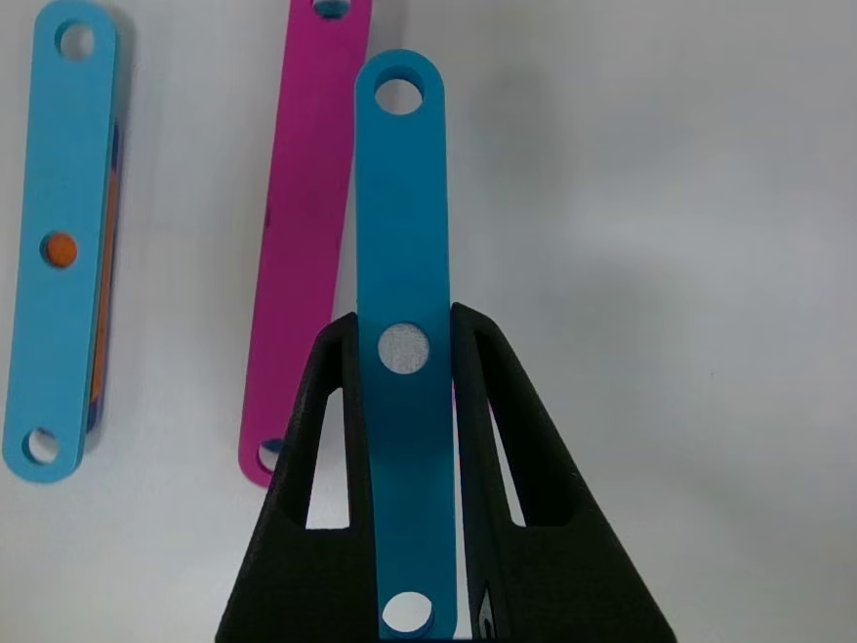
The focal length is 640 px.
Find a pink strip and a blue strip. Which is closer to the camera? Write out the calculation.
Pink strip: at (302, 245), depth: about 15.7 cm
Blue strip: at (403, 245), depth: about 12.7 cm
Comparison: 12.7 < 15.7
Answer: blue strip
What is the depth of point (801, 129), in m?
0.164
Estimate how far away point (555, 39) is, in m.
0.163
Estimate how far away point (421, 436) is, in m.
0.128
